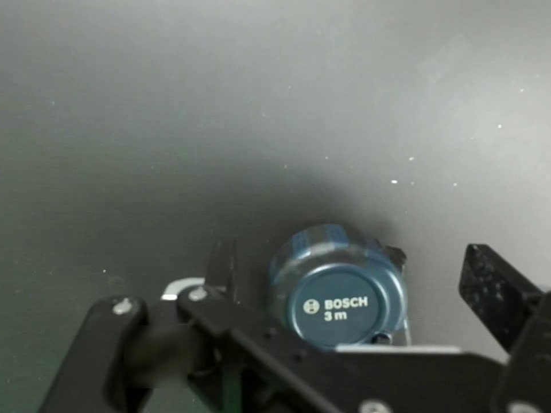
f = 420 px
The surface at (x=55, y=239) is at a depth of 20.6 cm.
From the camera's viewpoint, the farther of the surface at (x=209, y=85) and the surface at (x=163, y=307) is the surface at (x=209, y=85).
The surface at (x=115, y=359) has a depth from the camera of 8.8 cm.
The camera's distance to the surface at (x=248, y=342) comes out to 8.8 cm.
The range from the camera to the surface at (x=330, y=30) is 18.8 cm.
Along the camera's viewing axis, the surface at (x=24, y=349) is 21.7 cm out.
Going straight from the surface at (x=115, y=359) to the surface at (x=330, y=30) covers 16.0 cm.
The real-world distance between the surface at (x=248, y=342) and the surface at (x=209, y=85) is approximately 13.7 cm.
